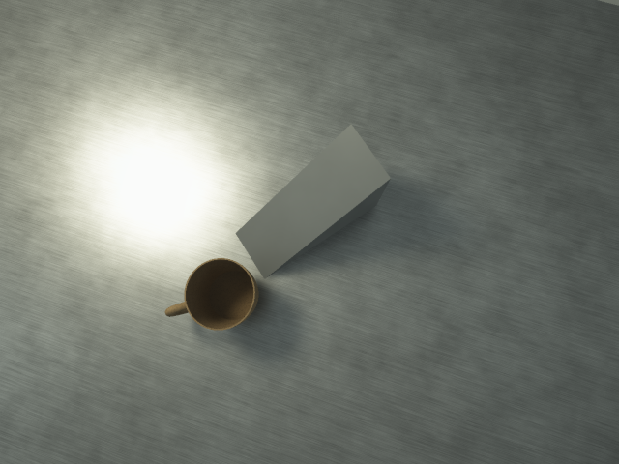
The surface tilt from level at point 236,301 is 0 deg.
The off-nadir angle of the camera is 10 deg.
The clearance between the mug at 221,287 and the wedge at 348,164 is 1.2 centimetres.
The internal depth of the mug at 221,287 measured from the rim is 6.9 centimetres.
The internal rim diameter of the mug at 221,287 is 7.5 centimetres.
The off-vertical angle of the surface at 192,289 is 4 deg.
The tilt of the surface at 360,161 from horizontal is 35 deg.
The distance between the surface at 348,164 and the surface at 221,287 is 22.3 centimetres.
